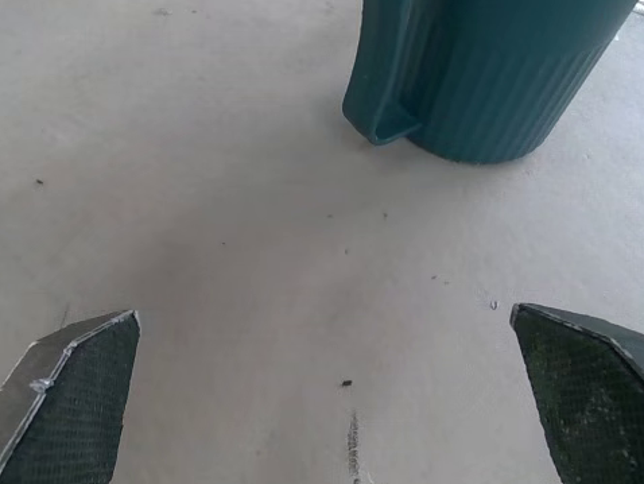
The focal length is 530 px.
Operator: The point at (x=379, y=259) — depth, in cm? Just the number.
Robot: 17.9
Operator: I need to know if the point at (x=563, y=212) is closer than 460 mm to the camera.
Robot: Yes
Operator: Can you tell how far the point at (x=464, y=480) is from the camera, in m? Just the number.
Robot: 0.136
